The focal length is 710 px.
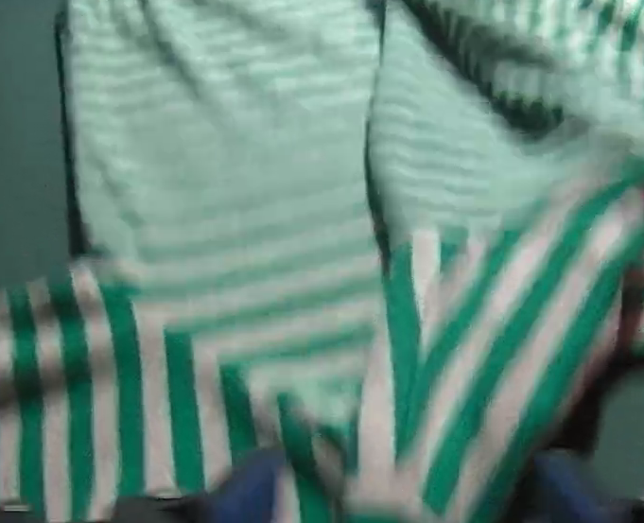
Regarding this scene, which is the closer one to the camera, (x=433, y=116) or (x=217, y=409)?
(x=217, y=409)

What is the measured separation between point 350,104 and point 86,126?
0.13 m

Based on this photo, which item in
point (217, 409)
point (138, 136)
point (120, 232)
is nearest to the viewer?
point (217, 409)

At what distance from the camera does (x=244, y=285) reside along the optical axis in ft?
0.85

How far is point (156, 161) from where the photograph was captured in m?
0.31

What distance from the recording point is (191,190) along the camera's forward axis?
295 mm

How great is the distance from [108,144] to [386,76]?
0.14m

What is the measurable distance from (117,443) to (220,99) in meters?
0.18

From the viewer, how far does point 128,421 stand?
222 millimetres

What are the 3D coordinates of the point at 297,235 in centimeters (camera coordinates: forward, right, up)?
(27.5, -1.0, 1.0)

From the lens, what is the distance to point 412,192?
27.8cm

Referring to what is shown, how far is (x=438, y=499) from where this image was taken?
0.17 m

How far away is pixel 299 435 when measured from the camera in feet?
0.70

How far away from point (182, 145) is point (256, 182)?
46mm

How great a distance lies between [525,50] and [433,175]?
88mm

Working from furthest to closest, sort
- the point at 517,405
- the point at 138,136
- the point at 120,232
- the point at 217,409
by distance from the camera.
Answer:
the point at 138,136 > the point at 120,232 > the point at 217,409 > the point at 517,405

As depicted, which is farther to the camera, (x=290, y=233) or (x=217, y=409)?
(x=290, y=233)

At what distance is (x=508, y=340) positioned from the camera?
204 mm

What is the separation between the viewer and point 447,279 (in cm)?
22.9

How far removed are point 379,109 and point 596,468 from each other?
0.630 feet

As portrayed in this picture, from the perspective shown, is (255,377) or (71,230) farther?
(71,230)

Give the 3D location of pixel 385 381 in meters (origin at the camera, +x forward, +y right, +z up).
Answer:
(0.195, 0.018, -0.034)

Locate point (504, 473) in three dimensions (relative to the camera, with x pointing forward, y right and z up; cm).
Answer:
(18.5, 5.0, -5.9)
